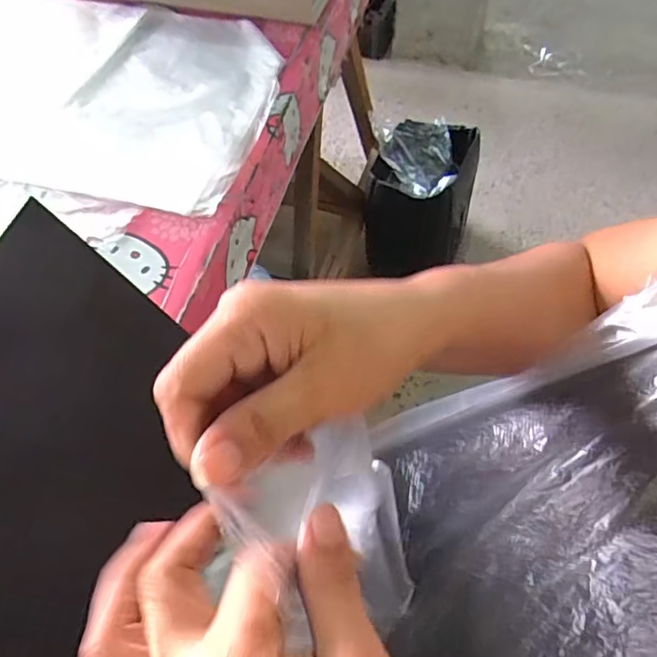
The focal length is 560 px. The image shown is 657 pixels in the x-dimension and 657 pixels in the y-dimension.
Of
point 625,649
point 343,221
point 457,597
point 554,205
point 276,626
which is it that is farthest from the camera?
point 554,205

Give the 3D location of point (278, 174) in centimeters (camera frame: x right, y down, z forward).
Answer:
(-5.3, -16.5, 60.4)

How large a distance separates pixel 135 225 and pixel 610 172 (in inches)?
67.80

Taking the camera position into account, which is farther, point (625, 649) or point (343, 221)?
point (343, 221)

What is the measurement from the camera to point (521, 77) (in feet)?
6.718

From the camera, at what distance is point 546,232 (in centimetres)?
165.5

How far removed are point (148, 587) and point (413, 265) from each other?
4.838 ft

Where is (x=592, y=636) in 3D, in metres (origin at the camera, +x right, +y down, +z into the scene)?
(0.113, 0.132, 0.231)

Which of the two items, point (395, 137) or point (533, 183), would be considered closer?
point (395, 137)

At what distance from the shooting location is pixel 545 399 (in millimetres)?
316

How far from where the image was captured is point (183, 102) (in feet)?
1.967

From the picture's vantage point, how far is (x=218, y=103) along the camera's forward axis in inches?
23.18

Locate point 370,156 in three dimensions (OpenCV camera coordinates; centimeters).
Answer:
(11.3, -45.1, 145.8)

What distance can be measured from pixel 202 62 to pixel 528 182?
4.496 ft

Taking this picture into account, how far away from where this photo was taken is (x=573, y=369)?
30.1 cm

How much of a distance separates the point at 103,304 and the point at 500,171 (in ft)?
5.377

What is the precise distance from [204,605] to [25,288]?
23.5 centimetres

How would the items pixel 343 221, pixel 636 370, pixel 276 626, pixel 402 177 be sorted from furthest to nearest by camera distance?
pixel 343 221
pixel 402 177
pixel 636 370
pixel 276 626

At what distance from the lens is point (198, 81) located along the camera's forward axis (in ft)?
2.014

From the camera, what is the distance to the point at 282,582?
0.589 ft

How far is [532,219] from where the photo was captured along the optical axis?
1662mm

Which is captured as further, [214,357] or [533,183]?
[533,183]

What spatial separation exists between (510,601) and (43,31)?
32.03 inches
